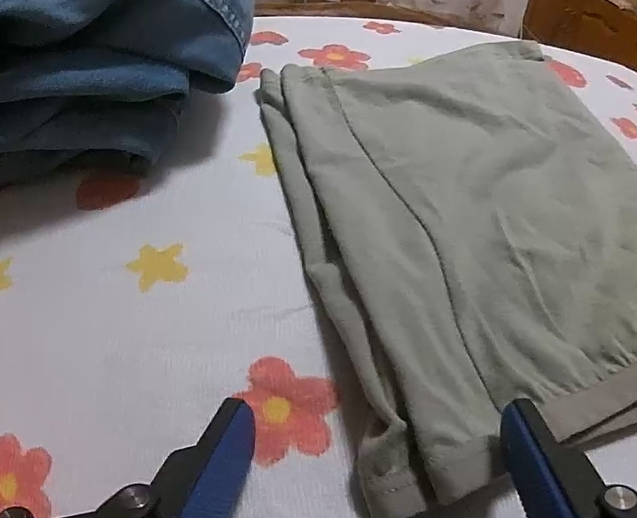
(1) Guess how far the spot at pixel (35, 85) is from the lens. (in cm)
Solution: 15.5cm
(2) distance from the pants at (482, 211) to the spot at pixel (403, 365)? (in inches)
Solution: 3.4in
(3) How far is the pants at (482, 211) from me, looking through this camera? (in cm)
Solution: 18.6cm
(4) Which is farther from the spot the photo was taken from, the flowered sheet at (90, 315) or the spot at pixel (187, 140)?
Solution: the spot at pixel (187, 140)
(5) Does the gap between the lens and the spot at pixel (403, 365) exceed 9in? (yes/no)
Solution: no
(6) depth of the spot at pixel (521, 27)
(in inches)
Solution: 77.9in
